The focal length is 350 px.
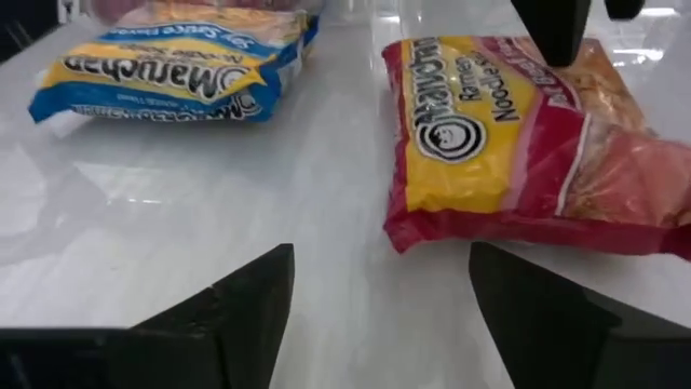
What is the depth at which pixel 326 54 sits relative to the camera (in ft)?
0.797

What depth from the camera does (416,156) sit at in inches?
4.84

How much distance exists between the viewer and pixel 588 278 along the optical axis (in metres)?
0.120

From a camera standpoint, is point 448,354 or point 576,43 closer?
point 448,354

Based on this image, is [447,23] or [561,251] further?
[447,23]

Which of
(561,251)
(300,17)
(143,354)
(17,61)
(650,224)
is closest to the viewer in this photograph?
(143,354)

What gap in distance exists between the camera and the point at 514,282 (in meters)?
0.081

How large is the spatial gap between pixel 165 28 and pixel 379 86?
4.97 inches

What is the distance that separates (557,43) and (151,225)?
18.3 centimetres

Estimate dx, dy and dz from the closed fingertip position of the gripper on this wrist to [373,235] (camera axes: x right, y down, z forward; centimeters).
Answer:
(-0.1, -0.4, 2.8)

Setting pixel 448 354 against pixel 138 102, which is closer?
pixel 448 354

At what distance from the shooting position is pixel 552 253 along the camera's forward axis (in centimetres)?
12.8

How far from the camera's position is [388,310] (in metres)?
0.116

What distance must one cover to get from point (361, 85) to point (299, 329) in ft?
0.495

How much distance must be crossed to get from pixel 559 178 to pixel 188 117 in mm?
159

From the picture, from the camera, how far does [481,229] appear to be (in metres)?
0.117

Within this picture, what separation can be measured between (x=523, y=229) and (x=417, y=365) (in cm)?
5.5

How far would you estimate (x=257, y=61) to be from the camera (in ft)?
0.563

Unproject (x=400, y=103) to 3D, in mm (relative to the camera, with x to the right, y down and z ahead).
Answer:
(22, -39, 146)

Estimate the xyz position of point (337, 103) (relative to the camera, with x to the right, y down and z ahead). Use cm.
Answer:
(-0.6, -5.4, 20.1)

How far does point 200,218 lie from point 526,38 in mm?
172

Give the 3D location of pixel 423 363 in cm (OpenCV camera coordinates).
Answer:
(2.3, 5.0, 10.4)

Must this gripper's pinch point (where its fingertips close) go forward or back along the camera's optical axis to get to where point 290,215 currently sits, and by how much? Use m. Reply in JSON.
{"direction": "forward", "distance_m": 0.036}

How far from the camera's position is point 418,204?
0.113 metres

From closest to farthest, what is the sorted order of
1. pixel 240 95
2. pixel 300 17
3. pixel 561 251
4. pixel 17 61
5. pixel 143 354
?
pixel 143 354 → pixel 561 251 → pixel 240 95 → pixel 300 17 → pixel 17 61

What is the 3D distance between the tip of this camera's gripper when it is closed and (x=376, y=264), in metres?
0.020

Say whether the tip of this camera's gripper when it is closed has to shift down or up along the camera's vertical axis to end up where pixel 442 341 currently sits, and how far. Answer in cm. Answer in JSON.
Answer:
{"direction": "down", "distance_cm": 2.6}
